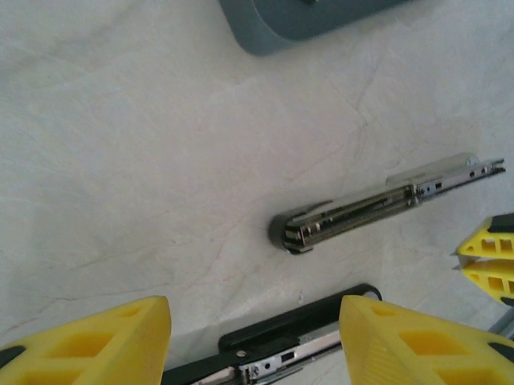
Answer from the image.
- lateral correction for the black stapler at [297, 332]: Right
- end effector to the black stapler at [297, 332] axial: 0.090 metres
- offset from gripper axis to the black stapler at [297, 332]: 0.032 metres right, then 0.115 metres down
